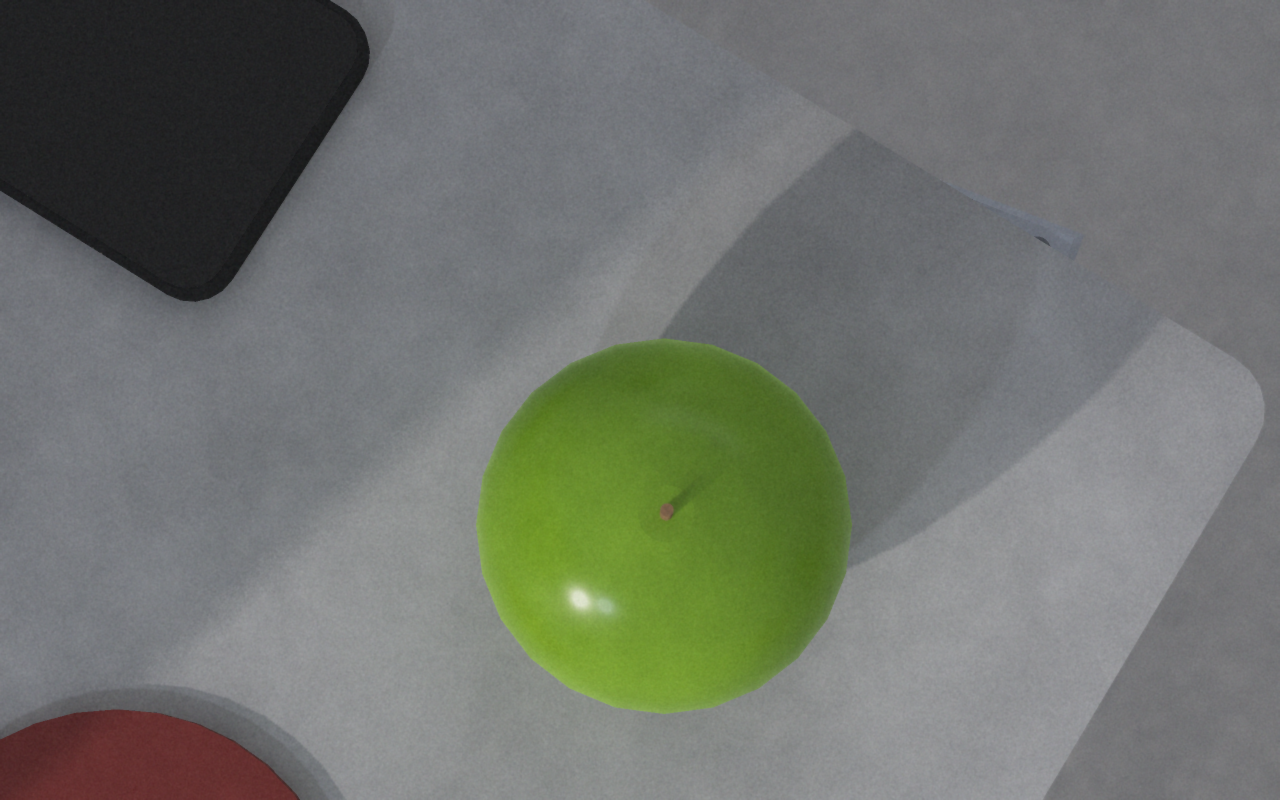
Measured from the camera, the point at [739, 652] is 52.3cm away.
The distance of the point at [739, 652] from the point at [115, 724] is about 14.2cm.
The depth at the point at [1051, 699] is 58.0cm.
Between the point at [662, 500] and the point at [35, 97], the distance is 17.5cm.
The point at [662, 500] is at a depth of 51.5cm.
